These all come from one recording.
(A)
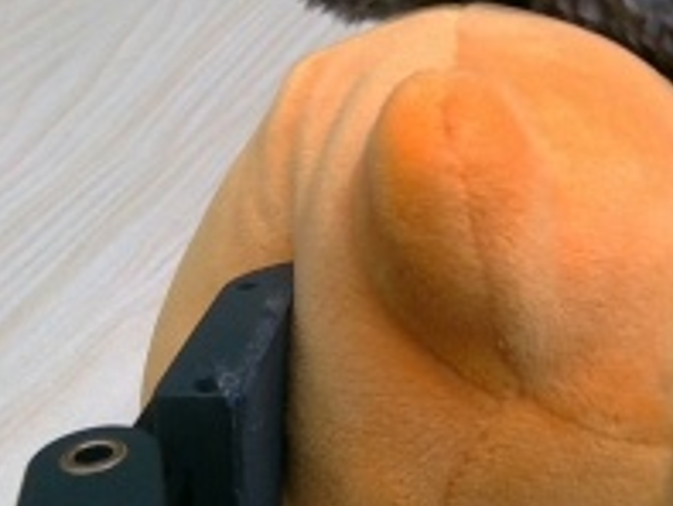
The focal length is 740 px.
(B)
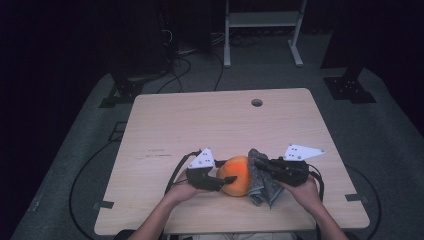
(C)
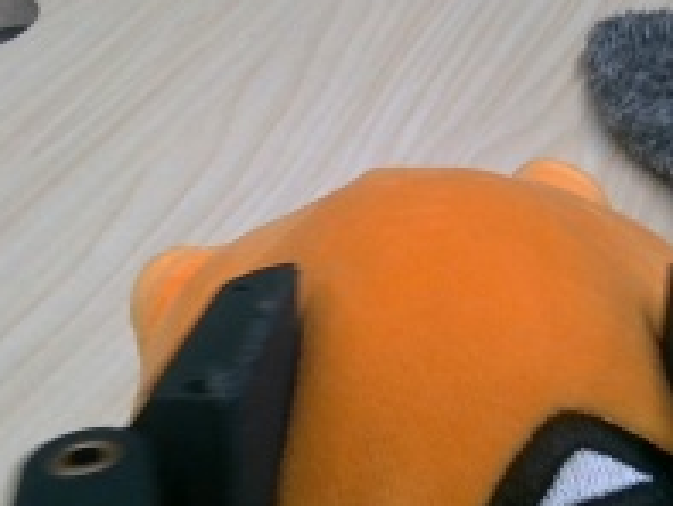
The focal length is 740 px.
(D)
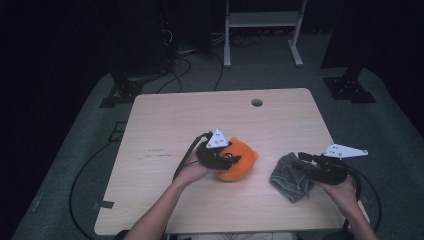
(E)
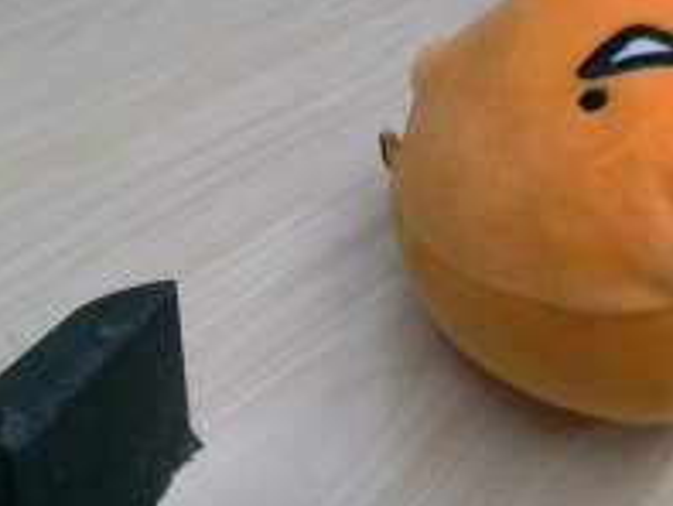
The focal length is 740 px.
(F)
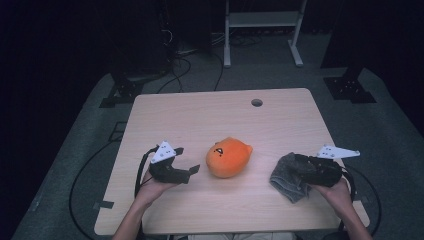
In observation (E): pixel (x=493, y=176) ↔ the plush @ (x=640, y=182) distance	0.031 meters
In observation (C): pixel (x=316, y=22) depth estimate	0.338 meters
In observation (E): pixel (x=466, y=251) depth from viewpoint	0.163 meters
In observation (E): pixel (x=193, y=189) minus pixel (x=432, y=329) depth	0.054 meters
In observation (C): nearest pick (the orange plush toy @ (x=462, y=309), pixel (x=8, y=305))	the orange plush toy @ (x=462, y=309)
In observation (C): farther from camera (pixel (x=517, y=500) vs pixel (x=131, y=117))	pixel (x=131, y=117)
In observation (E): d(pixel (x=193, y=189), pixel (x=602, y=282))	0.184 meters
